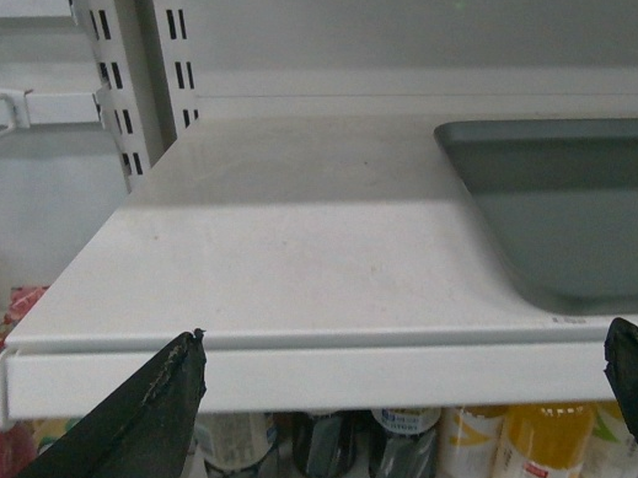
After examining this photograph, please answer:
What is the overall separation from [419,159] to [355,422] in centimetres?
25.4

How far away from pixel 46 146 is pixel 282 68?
0.268m

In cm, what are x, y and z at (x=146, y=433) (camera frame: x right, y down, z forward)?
(-2.7, 3.0, 7.9)

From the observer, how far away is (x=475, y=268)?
272 mm

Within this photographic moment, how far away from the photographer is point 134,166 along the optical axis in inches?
22.67

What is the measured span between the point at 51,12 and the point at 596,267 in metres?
0.499

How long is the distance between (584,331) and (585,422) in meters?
0.187

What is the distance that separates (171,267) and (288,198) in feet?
0.354

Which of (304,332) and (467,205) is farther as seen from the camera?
(467,205)

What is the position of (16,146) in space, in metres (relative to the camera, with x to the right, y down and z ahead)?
(-0.322, -0.099, 0.551)

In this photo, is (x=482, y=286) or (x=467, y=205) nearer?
(x=482, y=286)

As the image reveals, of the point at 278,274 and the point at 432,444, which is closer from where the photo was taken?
the point at 278,274

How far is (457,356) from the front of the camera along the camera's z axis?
0.736 ft

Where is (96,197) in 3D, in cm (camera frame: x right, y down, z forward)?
(-25.4, -4.8, 58.6)

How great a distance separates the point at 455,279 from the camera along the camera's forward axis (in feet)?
0.865

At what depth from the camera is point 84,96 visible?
0.502 metres

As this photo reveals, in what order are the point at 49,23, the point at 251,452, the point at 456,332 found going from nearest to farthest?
1. the point at 456,332
2. the point at 251,452
3. the point at 49,23

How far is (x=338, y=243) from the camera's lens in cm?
30.3

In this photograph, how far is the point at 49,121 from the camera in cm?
51.1

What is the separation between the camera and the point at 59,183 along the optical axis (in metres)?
0.575

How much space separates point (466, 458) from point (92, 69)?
1.728 feet

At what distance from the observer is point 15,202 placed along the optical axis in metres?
0.586

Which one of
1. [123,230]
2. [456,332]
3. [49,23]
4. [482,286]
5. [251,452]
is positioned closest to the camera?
[456,332]
